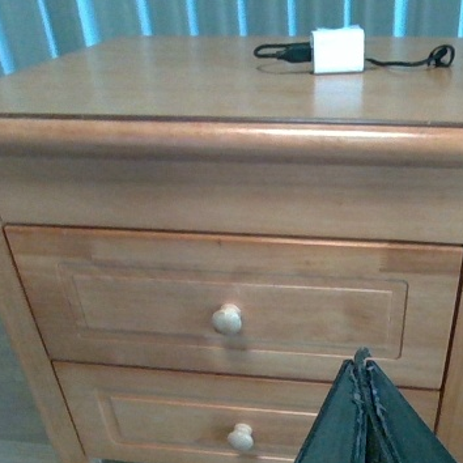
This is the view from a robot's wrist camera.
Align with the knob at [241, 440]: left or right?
Left
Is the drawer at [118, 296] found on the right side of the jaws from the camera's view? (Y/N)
N
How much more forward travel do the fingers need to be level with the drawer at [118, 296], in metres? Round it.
0.30 metres
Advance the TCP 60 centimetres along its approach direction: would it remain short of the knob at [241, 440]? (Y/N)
N
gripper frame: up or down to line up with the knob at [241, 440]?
Down
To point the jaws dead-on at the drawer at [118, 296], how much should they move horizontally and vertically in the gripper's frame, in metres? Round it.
0.17 metres to the left, 0.19 metres down
